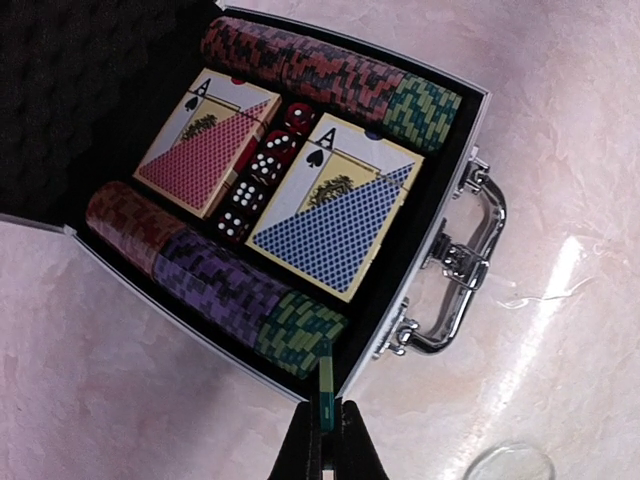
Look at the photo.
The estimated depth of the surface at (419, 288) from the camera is 19.8 cm.
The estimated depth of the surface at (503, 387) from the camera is 17.9 cm.
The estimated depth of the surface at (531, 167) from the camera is 20.2 cm.
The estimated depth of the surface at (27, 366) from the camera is 22.3 cm.
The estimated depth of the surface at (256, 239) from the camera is 18.9 cm.
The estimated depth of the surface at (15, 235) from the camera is 24.9 cm.
